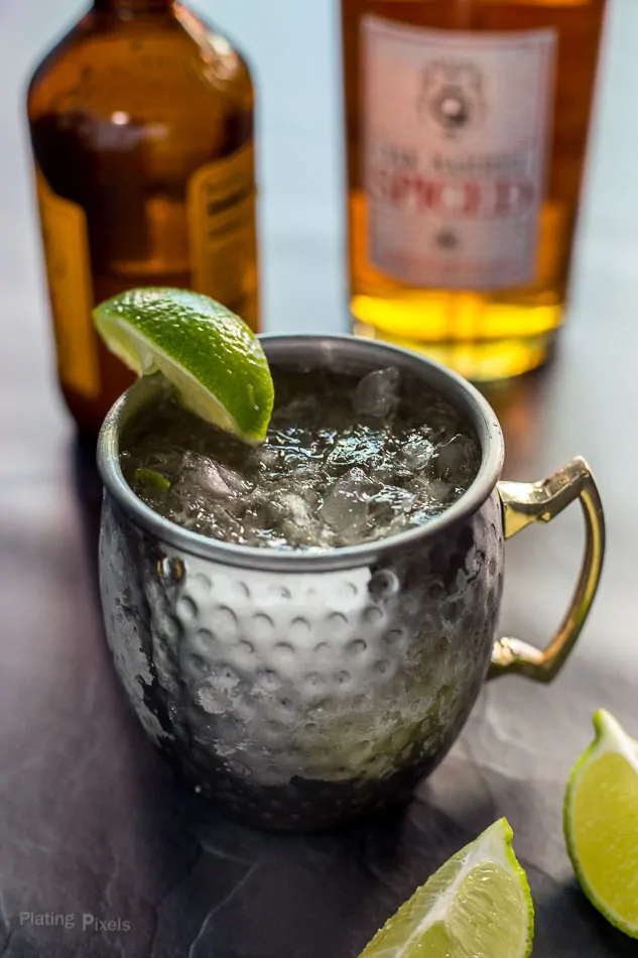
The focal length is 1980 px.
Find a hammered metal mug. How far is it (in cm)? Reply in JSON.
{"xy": [324, 626], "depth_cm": 42.0}
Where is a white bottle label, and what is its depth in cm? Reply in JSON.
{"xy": [455, 151], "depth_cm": 60.5}
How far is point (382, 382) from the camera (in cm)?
47.5
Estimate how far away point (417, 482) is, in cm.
45.2
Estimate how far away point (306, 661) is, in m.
0.423
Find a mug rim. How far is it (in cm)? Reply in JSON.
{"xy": [327, 557], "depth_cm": 41.1}
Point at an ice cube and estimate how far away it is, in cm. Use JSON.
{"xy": [209, 478], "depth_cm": 44.5}
